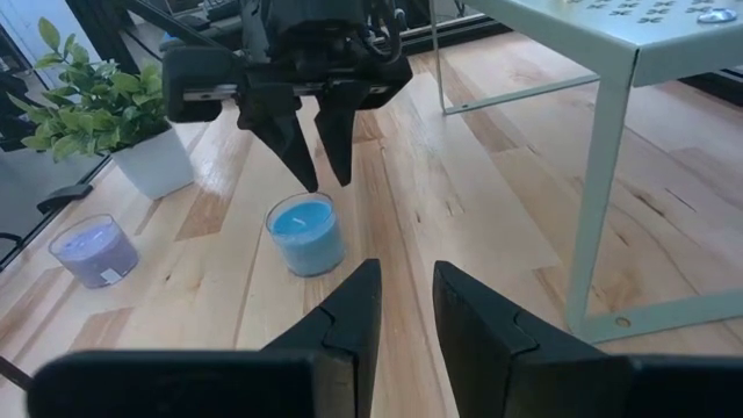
Operator: real length of the blue candle jar located at (x=303, y=225)? Answer in centimetres.
Robot: I'd say 6.5 centimeters.
Operator: 2 centimeters wide hole, the blue candle jar located at (x=303, y=225) pass or not
(yes/no)
Robot: no
Operator: As seen in the photo, which lies farther from the camera: the plant or the blue candle jar located at (x=303, y=225)?
Robot: The plant, it's more distant.
